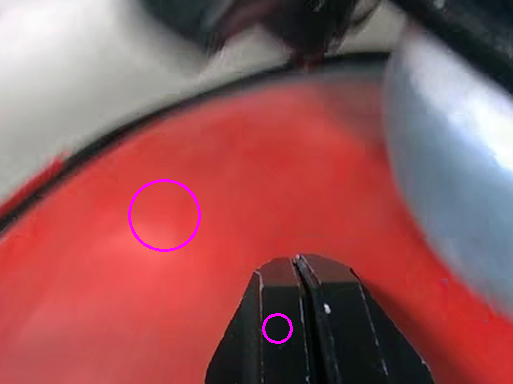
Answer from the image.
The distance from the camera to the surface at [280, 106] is 5.3 inches.
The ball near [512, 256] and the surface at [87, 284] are 3.3 inches apart.
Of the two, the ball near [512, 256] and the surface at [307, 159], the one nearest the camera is the ball near [512, 256].
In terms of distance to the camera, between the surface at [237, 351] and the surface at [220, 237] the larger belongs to the surface at [220, 237].
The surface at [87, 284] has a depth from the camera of 4.3 inches.
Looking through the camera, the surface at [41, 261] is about 4.5 inches away.
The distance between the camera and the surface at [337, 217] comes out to 4.3 inches.
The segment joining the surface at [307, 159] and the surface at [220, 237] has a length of 1.1 inches.
